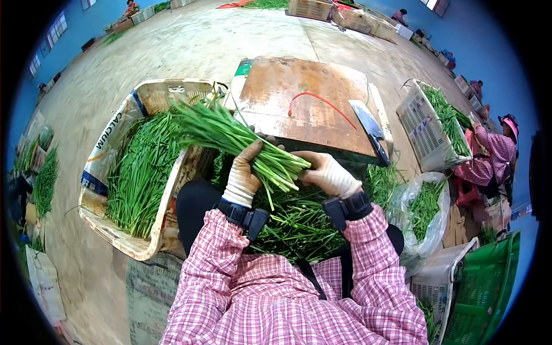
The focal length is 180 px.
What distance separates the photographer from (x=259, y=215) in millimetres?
356

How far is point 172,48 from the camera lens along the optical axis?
4.221 feet

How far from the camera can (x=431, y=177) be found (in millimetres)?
748

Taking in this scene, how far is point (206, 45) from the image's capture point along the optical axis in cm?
129.5

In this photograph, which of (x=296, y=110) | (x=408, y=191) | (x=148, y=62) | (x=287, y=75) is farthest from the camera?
(x=148, y=62)

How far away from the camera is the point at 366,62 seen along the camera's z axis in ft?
4.957

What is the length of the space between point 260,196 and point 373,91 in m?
0.707

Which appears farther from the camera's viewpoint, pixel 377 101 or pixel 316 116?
pixel 377 101

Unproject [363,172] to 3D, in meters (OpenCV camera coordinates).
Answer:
(0.430, -0.021, 0.785)

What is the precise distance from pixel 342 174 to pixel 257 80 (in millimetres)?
455

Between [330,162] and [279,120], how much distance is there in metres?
0.237

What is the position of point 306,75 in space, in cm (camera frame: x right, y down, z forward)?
(12.3, -39.7, 60.6)

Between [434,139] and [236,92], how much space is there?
1268mm

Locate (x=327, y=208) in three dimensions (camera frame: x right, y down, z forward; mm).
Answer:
(102, 61, 331)

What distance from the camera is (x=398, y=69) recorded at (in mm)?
1689

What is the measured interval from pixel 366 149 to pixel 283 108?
30.1 cm

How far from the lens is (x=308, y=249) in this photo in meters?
0.640

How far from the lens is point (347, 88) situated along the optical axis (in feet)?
2.042

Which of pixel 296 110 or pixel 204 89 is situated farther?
pixel 204 89

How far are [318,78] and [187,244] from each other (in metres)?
0.717

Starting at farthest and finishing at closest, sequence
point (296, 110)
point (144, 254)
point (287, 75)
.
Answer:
1. point (287, 75)
2. point (296, 110)
3. point (144, 254)

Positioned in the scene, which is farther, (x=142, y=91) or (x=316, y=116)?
(x=142, y=91)

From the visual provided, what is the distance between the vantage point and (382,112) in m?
0.623
